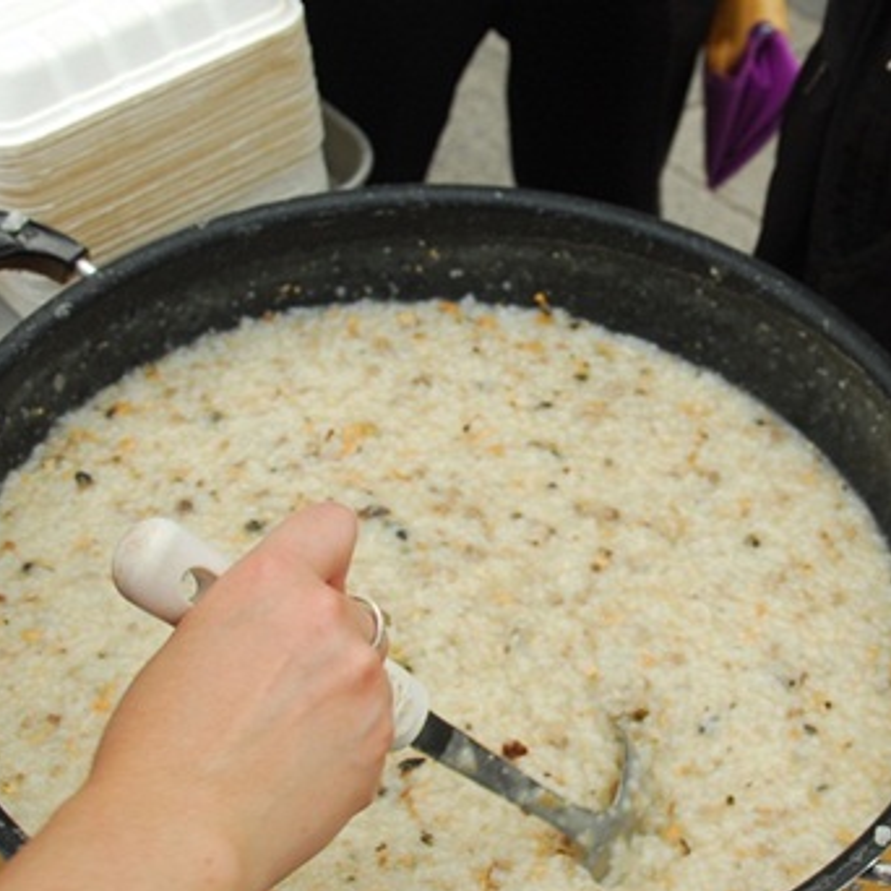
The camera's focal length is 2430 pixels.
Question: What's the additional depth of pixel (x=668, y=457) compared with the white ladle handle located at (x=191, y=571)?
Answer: 0.39 metres.

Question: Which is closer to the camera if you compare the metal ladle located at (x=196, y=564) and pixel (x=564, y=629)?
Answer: The metal ladle located at (x=196, y=564).

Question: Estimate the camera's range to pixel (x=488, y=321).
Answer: 1.38 metres.

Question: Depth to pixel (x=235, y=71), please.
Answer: 1.34 metres.

